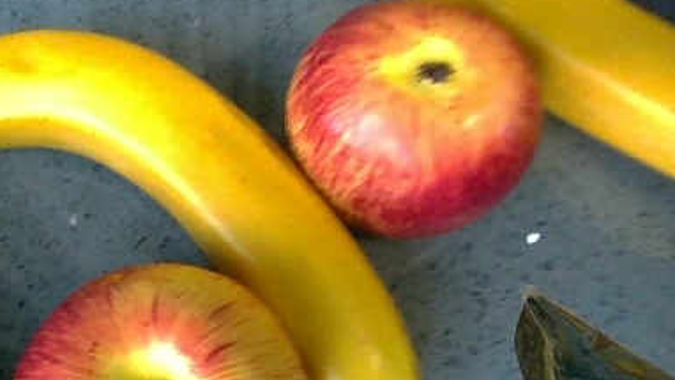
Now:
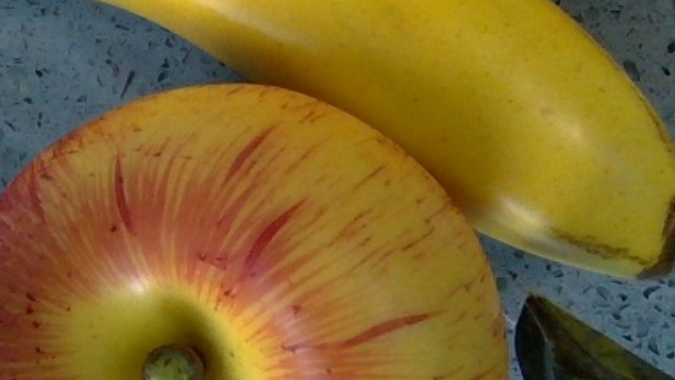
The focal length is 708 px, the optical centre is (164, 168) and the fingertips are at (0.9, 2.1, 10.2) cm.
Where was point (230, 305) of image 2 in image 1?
[192, 377]
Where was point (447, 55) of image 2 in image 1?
[324, 295]
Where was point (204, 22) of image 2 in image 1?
[205, 231]
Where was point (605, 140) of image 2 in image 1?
[385, 366]
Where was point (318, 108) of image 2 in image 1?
[255, 300]
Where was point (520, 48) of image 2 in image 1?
[359, 305]
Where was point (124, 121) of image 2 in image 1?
[162, 273]
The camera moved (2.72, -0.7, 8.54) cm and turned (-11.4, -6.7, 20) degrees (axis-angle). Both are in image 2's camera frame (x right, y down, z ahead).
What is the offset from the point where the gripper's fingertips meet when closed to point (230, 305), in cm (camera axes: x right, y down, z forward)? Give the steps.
Match in image 1: (192, 377)
Lens distortion: small
With the camera's turn undone = (192, 377) rotated by (11.4, 6.7, -20) degrees = (317, 200)
Parallax in y = 200 - 305 = -105 px
Pixels from centre = 200 - 168 = 32 px
Depth = (focal length * move down - pixels from centre * move ahead) / parallax = (708 * (-0.7) - 32 * 8.54) / (-105) = (-495.6 - 273.28) / (-105) = -768.88 / (-105) = 7.3 cm
Right of the camera = (x - centre x) * depth / focal length = (230 - 164) * 7.3 / 708 = 0.7 cm
Down from the camera = (y - centre y) * depth / focal length = (305 - 168) * 7.3 / 708 = 1.4 cm
Offset = (right, down, depth) - fingertips = (0.7, 1.4, 7.3) - (0.9, 2.1, 10.2) = (-0.2, -0.7, -2.9) cm
If I closed now, would that point be between the fingertips? no
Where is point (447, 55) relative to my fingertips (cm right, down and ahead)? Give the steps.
Match in image 1: (324, 295)
Lens distortion: small
With the camera's turn undone = (324, 295) rotated by (11.4, 6.7, -20) degrees = (421, 79)
Parallax in x = 421 - 447 = -26 px
Pixels from centre = 421 - 164 = 257 px
Depth = (focal length * move right - pixels from centre * move ahead) / parallax = (708 * 2.72 - 257 * 8.54) / (-26) = (1925.76 - 2194.78) / (-26) = -269.02 / (-26) = 10.3 cm
Right of the camera = (x - centre x) * depth / focal length = (447 - 164) * 10.3 / 708 = 4.1 cm
Down from the camera = (y - centre y) * depth / focal length = (55 - 168) * 10.3 / 708 = -1.6 cm
Offset = (right, down, depth) - fingertips = (4.1, -1.6, 10.3) - (0.9, 2.1, 10.2) = (3.2, -3.7, 0.1) cm
If I closed now, would that point be between the fingertips? no
